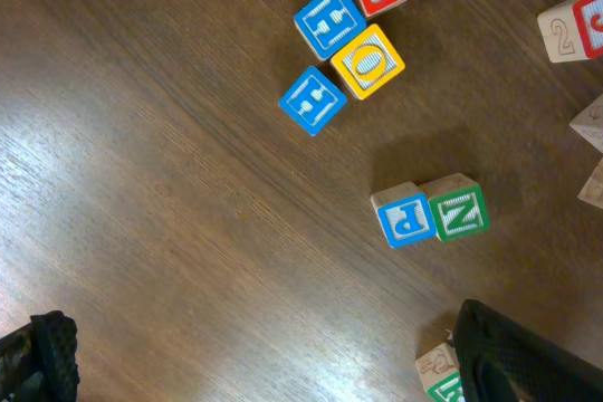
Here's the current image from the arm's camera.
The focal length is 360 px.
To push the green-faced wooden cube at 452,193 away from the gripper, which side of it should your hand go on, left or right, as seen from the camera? left
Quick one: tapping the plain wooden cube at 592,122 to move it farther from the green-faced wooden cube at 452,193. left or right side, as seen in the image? left
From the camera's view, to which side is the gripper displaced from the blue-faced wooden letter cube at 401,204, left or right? left
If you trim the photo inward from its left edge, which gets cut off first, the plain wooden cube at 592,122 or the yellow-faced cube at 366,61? the yellow-faced cube
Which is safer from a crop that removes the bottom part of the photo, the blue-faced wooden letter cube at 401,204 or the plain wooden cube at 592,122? the plain wooden cube
